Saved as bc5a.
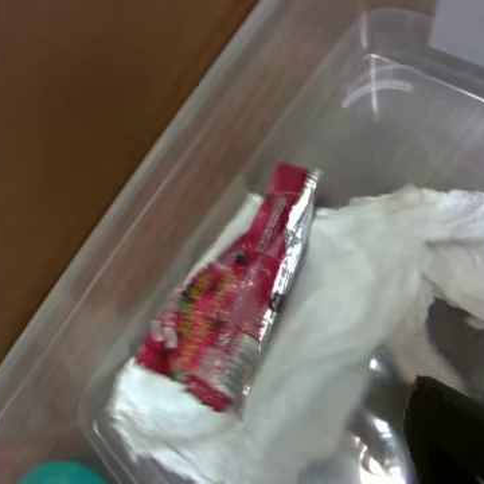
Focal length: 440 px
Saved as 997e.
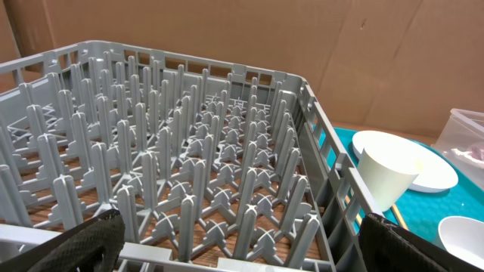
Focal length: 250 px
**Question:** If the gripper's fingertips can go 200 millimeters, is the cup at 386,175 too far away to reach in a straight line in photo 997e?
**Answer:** Yes.

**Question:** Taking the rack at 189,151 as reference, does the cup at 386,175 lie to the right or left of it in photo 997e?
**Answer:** Right.

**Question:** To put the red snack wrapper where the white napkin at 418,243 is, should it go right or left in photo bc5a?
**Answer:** Right.

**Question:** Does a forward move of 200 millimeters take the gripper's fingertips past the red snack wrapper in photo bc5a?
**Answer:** Yes.

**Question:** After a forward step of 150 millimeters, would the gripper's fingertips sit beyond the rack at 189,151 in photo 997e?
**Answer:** No.

